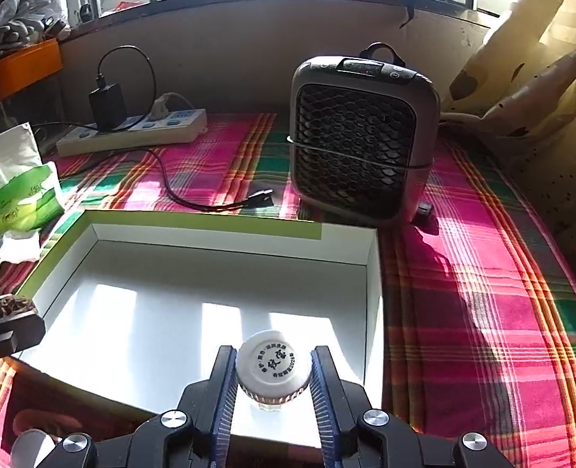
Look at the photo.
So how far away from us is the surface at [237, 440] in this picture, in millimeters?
approximately 122 mm

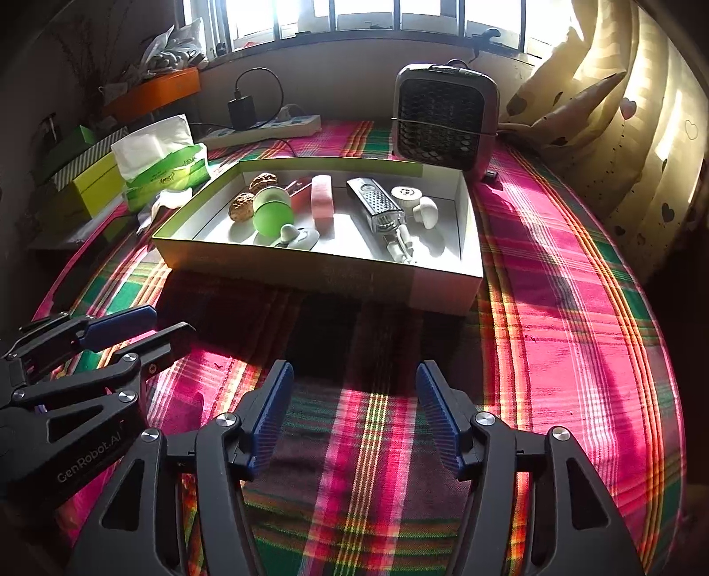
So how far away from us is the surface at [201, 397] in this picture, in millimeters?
approximately 131 mm

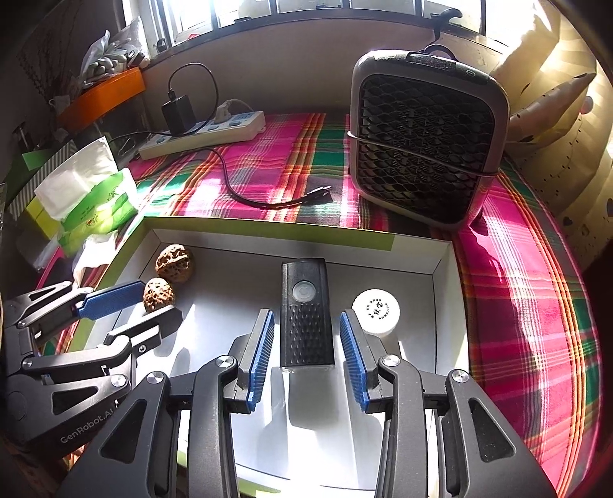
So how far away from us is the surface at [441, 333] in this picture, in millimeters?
approximately 117 mm

